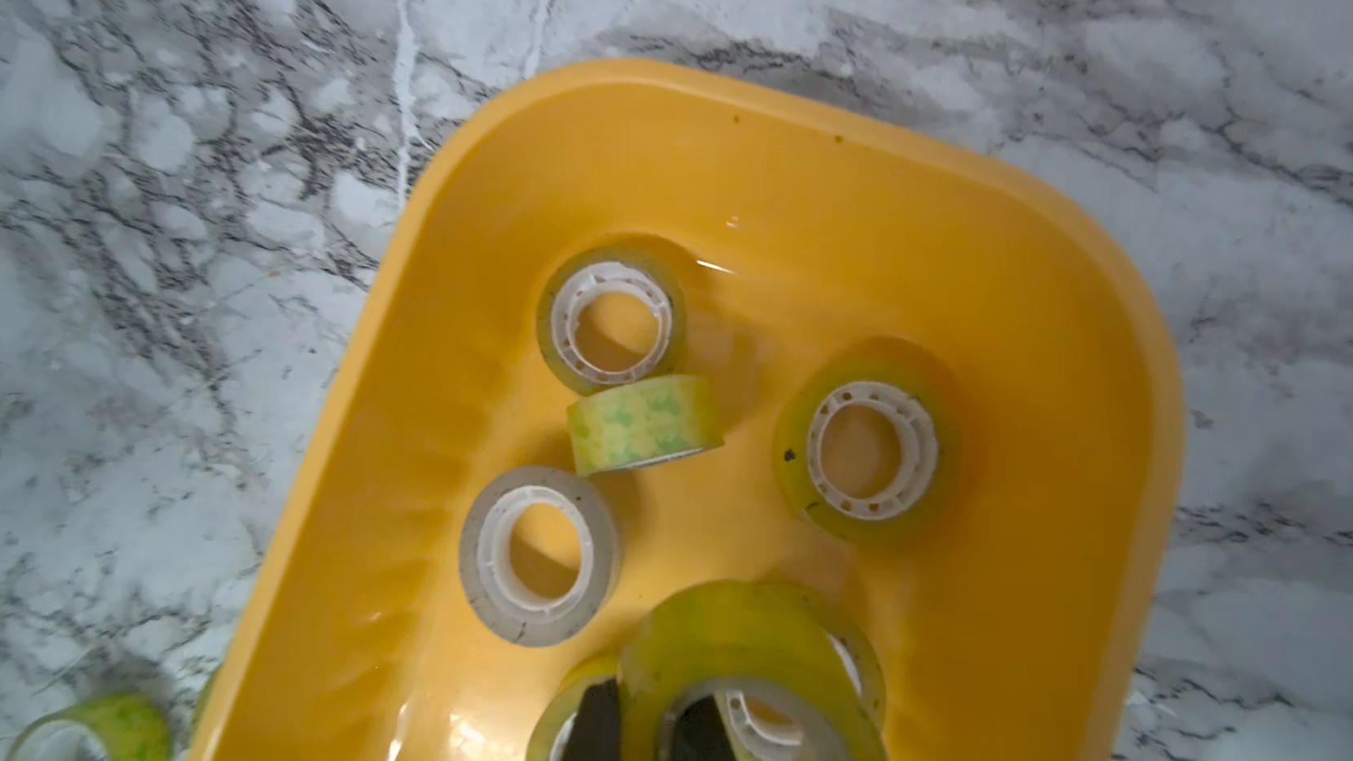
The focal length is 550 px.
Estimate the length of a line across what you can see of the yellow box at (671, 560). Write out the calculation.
Actual size ≈ 16.5 cm
Opposite edges: (307, 459), (1125, 686)
Size in pixels = √((1125 - 307)² + (686 - 459)²) = 849 px
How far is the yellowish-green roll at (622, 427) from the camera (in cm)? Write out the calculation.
Actual size ≈ 4.2 cm
Opposite edges: (571, 439), (716, 406)
Size in pixels = √((716 - 571)² + (439 - 406)²) = 149 px
Distance from the camera = focal length × actual size / size in pixels = 550 × 4.2 / 149 = 15.5 cm
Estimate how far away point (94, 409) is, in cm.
19.9
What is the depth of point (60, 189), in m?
0.212
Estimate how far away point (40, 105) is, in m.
0.218
